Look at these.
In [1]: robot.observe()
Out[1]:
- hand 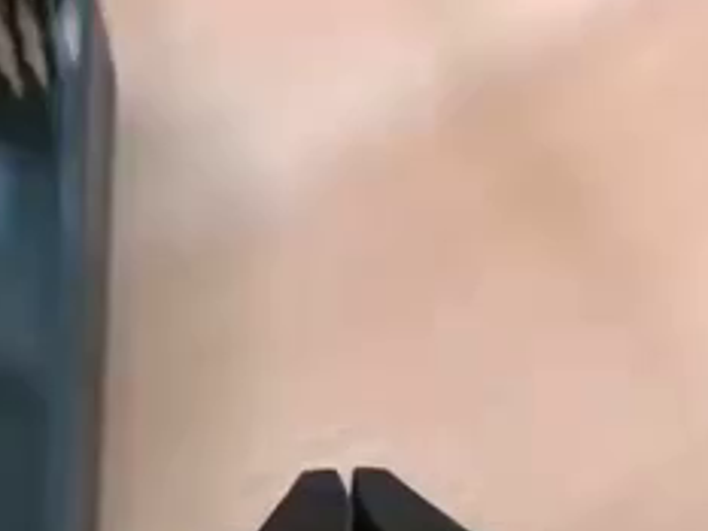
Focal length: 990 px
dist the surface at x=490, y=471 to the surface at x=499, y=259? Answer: roughly 4.5 cm
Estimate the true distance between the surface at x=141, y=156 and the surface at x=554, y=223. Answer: roughly 9.6 cm
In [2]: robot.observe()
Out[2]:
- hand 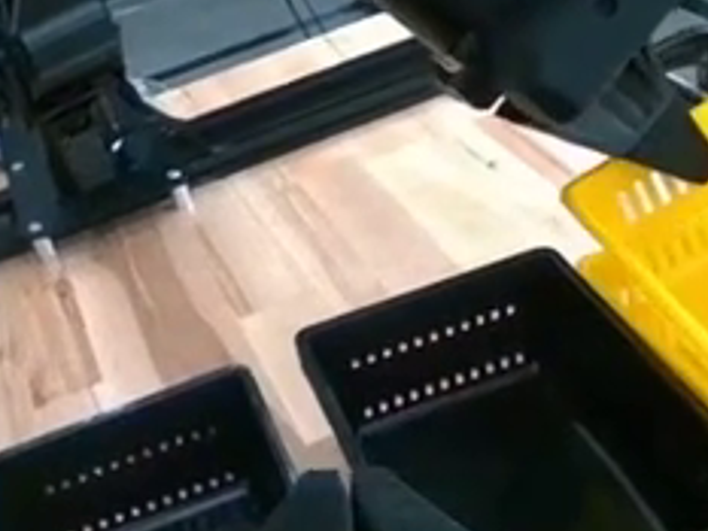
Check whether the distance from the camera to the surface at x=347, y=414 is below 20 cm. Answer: no
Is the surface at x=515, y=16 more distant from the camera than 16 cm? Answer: yes
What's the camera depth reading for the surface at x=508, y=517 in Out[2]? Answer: roughly 38.5 cm
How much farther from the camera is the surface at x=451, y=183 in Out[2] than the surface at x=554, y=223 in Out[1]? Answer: 47.2 cm
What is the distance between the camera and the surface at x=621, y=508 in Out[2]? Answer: roughly 37.7 cm
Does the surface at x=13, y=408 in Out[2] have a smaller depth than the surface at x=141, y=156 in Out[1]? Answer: no
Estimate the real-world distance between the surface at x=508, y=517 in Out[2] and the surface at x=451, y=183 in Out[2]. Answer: roughly 33.7 cm
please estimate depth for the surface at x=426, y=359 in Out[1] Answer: roughly 20.4 cm
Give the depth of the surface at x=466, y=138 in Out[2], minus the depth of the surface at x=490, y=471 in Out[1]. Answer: 53.8 cm
